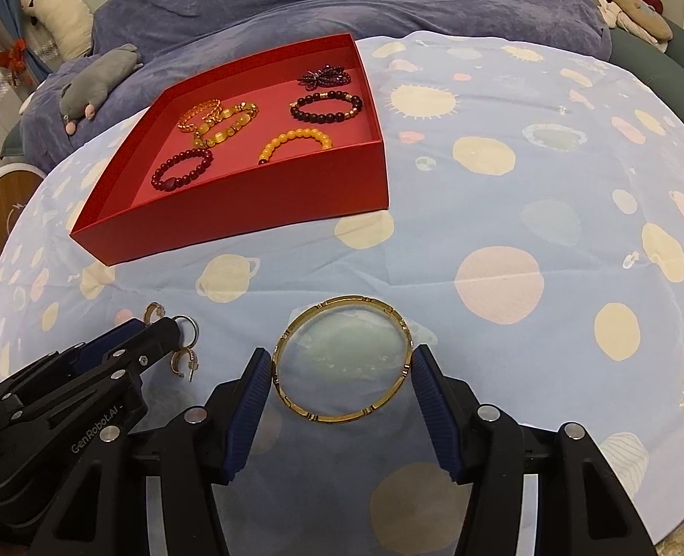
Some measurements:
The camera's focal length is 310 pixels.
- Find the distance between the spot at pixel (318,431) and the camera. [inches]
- 5.0 inches
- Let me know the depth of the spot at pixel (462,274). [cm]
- 15.2 centimeters
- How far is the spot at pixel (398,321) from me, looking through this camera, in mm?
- 146 millimeters
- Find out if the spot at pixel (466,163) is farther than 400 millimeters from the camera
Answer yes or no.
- no
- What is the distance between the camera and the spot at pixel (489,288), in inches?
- 5.7 inches
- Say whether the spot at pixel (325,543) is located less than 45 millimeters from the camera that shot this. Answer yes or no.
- no
